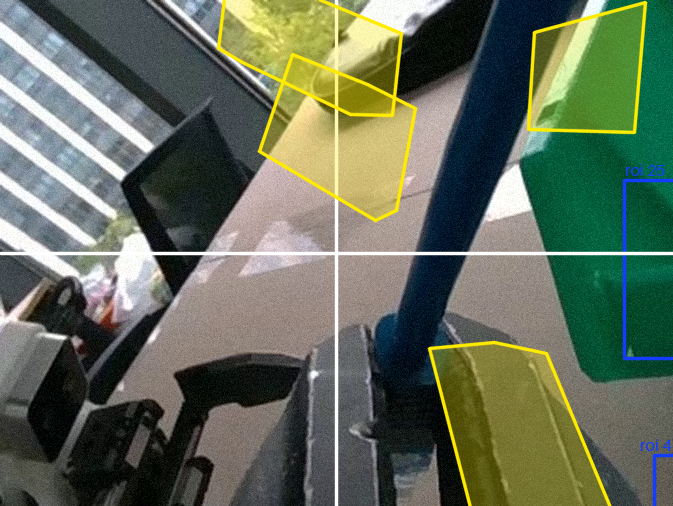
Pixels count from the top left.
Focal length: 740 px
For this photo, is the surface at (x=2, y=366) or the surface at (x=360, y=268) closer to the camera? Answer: surface at (x=2, y=366)
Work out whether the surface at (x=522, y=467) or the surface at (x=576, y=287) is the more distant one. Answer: surface at (x=576, y=287)
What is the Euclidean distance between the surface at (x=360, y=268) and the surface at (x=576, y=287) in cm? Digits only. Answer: 25.7
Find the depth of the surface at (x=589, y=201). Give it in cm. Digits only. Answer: 20.3
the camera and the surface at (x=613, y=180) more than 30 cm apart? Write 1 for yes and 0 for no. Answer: 0
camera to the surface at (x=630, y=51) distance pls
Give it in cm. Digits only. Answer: 22.7
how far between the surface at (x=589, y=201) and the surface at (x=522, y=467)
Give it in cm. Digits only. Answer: 15.0
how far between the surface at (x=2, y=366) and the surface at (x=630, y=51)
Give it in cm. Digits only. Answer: 25.9
